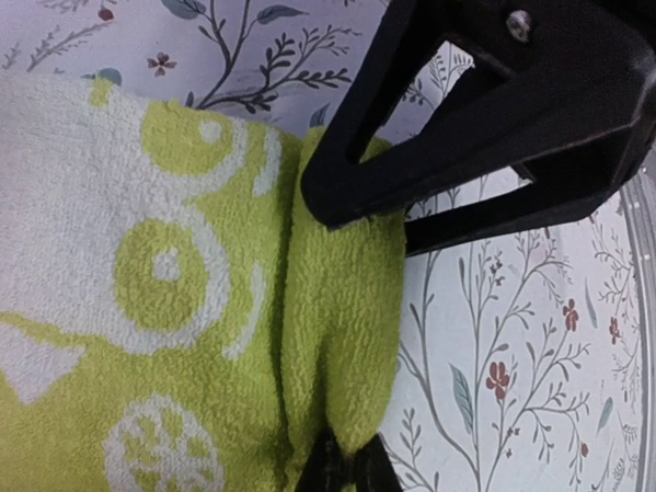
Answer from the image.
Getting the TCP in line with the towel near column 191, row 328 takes 3.9 cm left and 3.5 cm up.
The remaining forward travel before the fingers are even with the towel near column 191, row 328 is 0.7 cm.
